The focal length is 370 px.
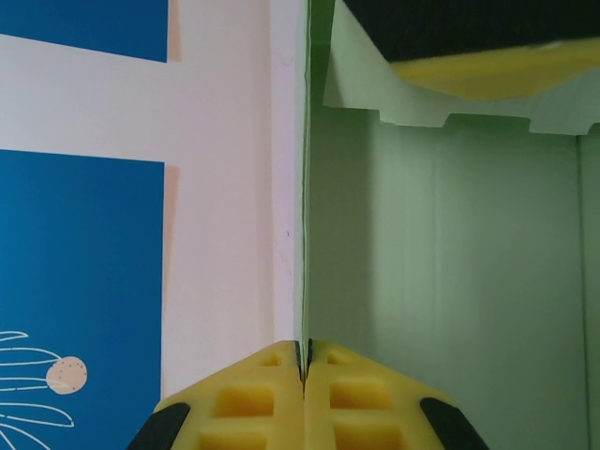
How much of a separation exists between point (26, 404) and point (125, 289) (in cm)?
13.6

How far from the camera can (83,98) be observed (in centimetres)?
40.8

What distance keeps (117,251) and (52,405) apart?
16.1 centimetres

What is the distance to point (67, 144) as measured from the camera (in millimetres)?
396

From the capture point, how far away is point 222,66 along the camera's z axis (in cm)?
47.2

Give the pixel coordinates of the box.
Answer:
(441, 262)

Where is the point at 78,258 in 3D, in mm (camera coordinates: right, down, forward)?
(-235, 36, 386)

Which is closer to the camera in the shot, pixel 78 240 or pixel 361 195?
pixel 361 195

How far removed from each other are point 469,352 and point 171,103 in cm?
43.1

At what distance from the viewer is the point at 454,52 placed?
0.208ft

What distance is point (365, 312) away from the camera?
11.0 cm

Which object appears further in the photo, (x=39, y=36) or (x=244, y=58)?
(x=244, y=58)

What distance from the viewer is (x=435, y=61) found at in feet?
0.22

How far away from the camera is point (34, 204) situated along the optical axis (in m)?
0.38

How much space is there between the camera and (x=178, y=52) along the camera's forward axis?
45.4 centimetres

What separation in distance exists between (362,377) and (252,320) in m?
0.39

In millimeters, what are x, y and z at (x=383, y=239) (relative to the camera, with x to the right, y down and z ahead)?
(26, 5, 114)

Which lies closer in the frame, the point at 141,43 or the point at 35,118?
the point at 35,118
